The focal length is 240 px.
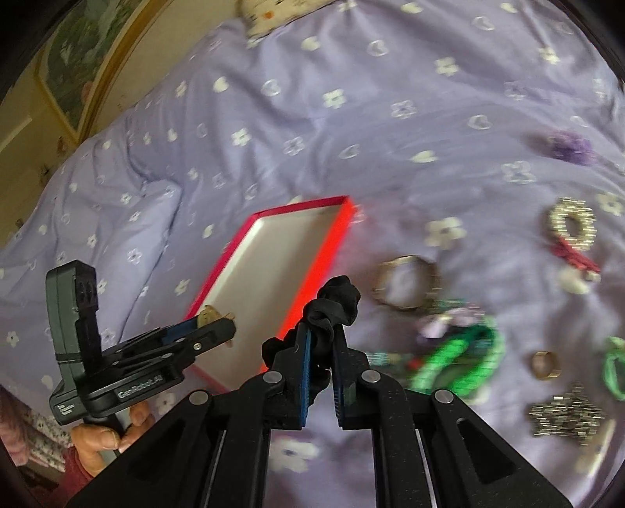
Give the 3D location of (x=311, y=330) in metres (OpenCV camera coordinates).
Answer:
(-0.003, 0.029, 0.108)

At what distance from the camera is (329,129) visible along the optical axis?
0.437m

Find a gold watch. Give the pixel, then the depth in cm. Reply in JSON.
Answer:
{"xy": [406, 283], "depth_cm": 22.0}

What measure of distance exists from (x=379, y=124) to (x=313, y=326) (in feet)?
1.394

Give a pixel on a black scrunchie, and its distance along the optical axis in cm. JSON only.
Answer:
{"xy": [334, 303], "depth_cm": 12.0}

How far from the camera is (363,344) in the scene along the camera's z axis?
0.202 m

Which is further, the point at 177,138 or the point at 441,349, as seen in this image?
the point at 177,138

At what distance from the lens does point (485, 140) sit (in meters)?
0.259

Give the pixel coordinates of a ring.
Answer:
(545, 363)

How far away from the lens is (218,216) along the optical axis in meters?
0.547

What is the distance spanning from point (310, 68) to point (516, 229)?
477mm

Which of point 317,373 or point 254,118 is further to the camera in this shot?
point 254,118

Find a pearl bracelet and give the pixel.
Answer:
(572, 229)

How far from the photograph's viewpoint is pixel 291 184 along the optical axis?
456 millimetres

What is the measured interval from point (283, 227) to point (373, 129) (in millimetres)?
251

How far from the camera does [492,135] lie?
25.6 centimetres

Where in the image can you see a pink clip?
(574,254)

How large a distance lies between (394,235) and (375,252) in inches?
1.18

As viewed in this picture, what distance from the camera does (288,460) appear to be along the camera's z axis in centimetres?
13.6

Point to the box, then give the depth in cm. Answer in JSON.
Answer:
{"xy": [300, 206], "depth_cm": 37.6}

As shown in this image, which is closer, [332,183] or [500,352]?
[500,352]

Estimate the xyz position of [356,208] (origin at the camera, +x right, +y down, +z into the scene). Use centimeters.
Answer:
(5.5, -8.3, 32.8)

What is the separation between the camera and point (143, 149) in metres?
0.595
